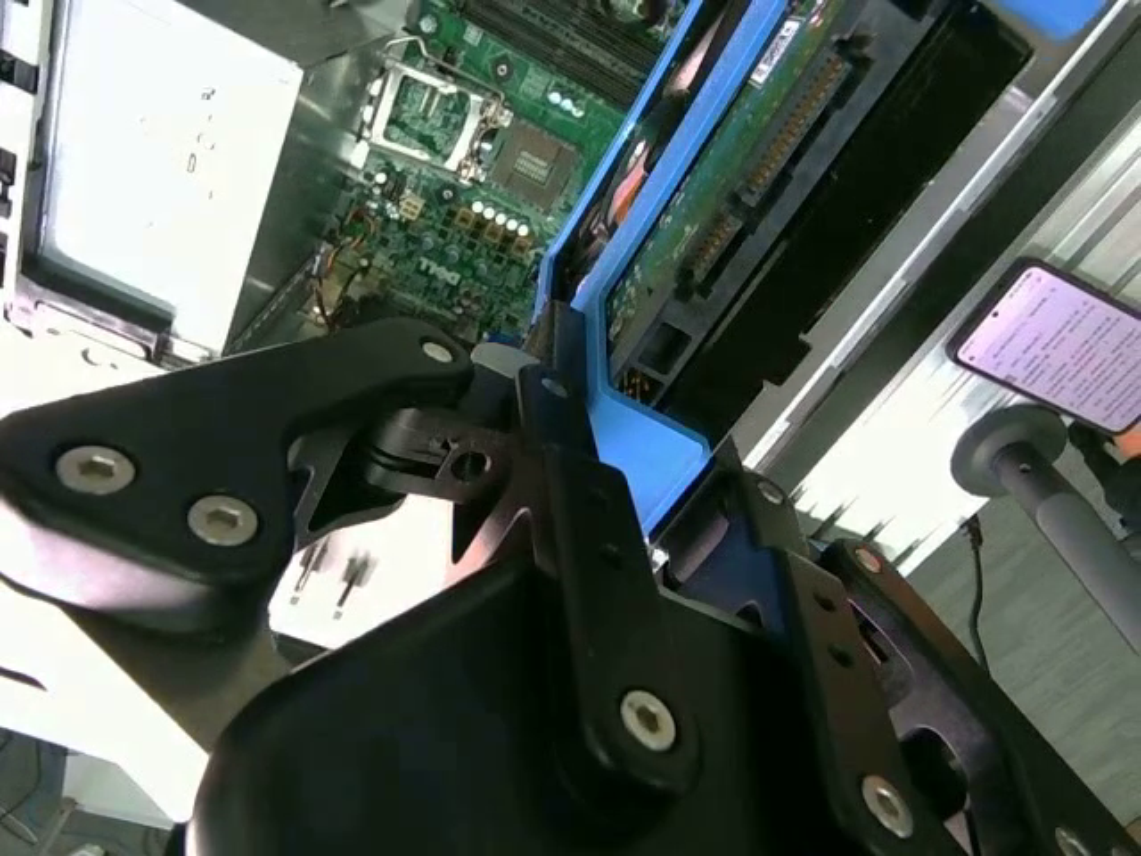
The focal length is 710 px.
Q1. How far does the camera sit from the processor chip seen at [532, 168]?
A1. Estimated at 40.0 cm.

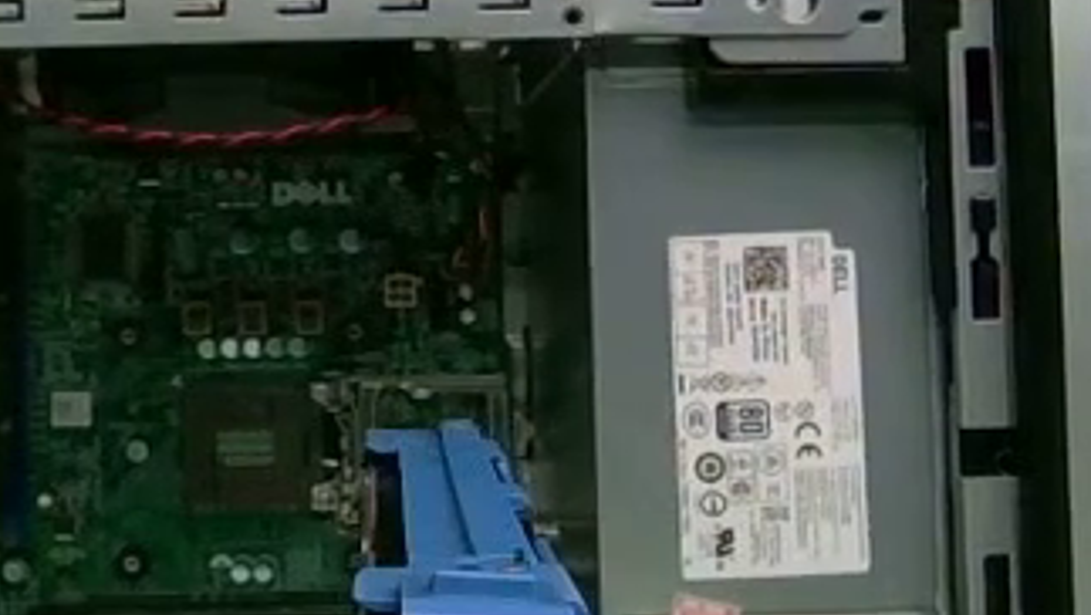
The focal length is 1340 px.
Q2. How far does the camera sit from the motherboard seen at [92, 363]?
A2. Estimated at 44.2 cm.

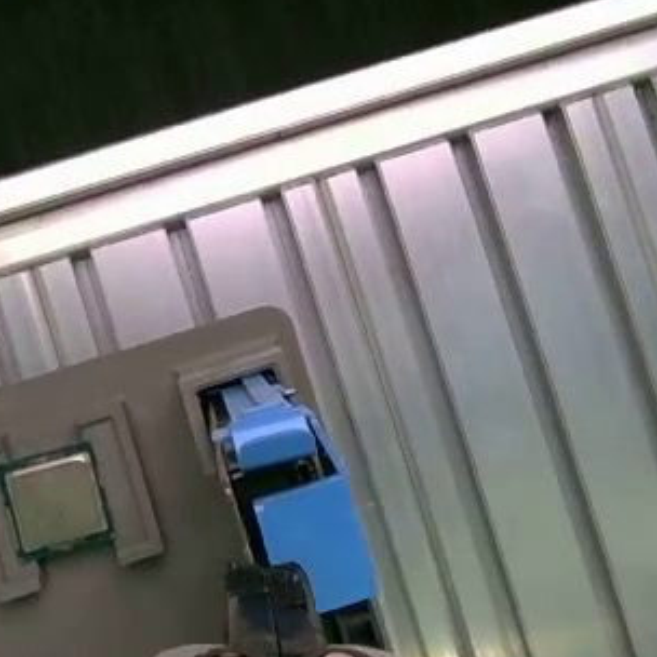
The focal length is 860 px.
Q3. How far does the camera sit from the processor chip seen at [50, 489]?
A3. Estimated at 31.2 cm.

